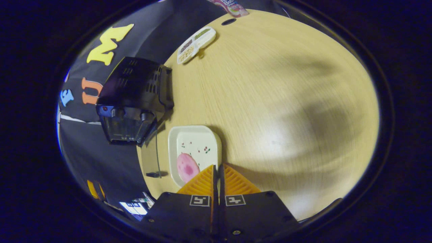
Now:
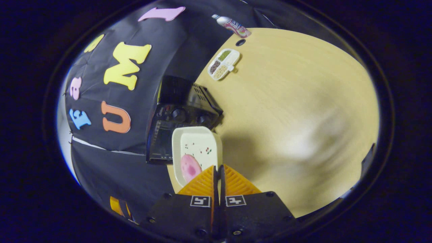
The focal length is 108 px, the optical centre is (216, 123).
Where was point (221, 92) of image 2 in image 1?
[180, 77]
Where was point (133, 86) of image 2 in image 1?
[109, 62]
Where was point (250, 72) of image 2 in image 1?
[215, 61]
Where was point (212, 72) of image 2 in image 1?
[181, 52]
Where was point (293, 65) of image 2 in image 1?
[284, 69]
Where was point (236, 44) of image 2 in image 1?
[222, 23]
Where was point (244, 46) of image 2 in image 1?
[229, 25]
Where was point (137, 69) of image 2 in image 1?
[115, 46]
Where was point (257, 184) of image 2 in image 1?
hidden
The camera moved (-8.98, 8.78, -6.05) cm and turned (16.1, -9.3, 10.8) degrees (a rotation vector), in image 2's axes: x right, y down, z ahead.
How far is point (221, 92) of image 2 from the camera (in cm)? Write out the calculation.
In image 1: (180, 77)
Lens distortion: too large to triangulate
Depth ~ 36.4 cm
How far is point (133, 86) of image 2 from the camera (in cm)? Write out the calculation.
In image 1: (109, 62)
Lens distortion: too large to triangulate
Depth ~ 50.3 cm
